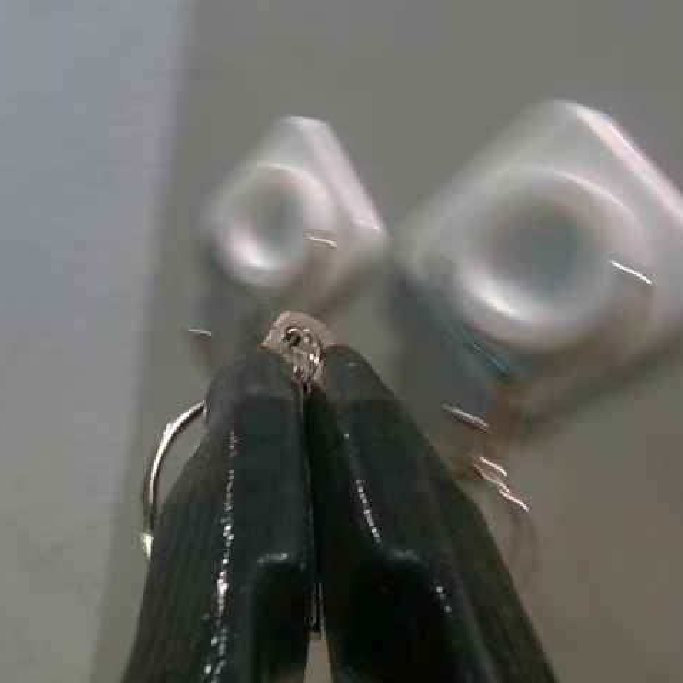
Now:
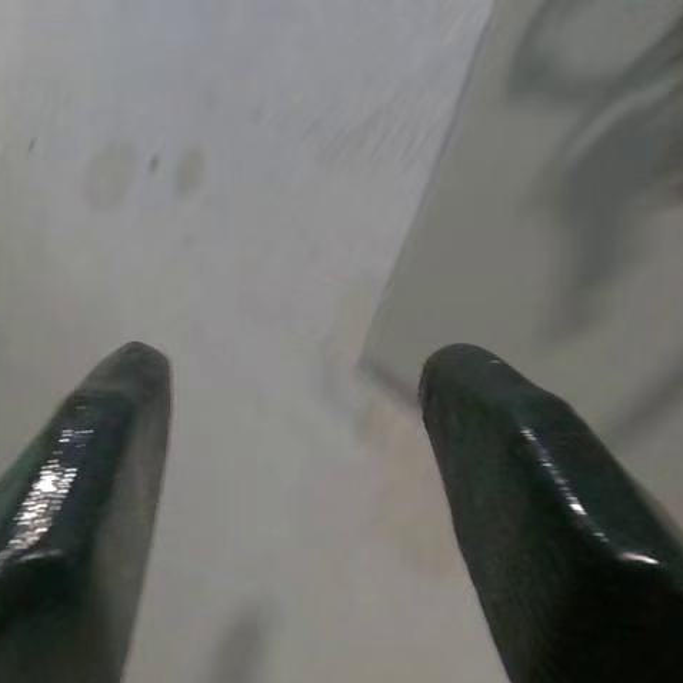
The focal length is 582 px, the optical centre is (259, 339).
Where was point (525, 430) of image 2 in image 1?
on the gripper
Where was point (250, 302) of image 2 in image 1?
out of view
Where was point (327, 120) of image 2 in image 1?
[38, 531]
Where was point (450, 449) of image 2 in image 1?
on the gripper
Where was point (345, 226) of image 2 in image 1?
[57, 640]
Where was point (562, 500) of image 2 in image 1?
on the gripper
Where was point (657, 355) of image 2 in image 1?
out of view
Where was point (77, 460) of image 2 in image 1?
on the gripper
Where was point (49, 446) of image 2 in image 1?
on the gripper
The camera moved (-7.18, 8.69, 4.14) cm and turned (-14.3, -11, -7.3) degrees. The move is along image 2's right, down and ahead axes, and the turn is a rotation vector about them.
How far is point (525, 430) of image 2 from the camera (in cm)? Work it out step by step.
In image 1: it moves with the camera, so can't triangulate
Depth by eye: about 7.0 cm
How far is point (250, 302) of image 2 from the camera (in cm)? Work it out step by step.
In image 1: out of view, so can't triangulate
Depth by eye: about 25.4 cm
